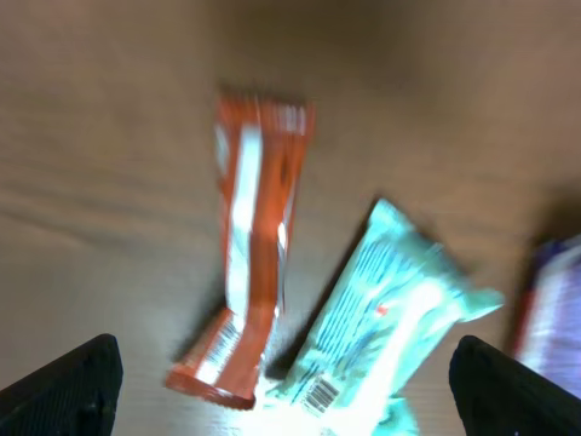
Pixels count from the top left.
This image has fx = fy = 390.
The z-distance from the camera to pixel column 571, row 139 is 22 cm.
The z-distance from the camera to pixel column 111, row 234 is 21 cm.
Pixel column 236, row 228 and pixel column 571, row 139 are 19 cm apart.
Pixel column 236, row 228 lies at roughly 19 cm from the camera.
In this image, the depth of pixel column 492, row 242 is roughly 23 cm.
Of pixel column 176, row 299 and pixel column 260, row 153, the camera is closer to pixel column 260, row 153.
